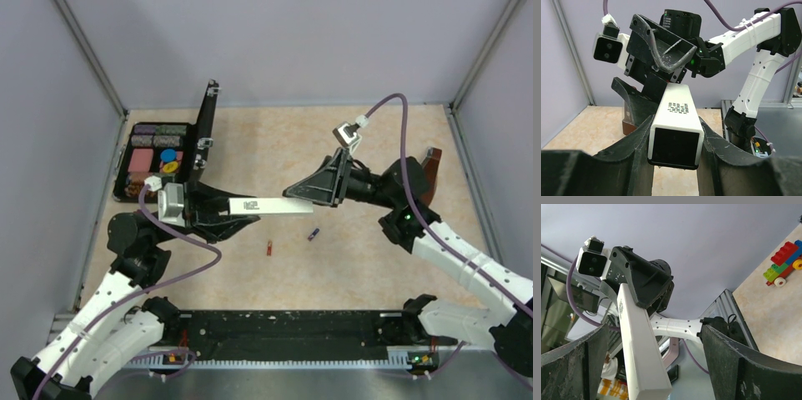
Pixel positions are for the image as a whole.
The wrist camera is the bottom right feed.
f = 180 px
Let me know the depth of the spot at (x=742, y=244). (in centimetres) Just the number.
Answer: 70.0
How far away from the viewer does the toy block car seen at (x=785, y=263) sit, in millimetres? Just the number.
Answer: 519
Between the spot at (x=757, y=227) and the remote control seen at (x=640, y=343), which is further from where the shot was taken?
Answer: spot at (x=757, y=227)
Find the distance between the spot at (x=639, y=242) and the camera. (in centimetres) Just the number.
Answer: 70.3
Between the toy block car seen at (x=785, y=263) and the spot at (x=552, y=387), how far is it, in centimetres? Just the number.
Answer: 60.2
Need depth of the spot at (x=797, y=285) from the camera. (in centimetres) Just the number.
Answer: 50.4
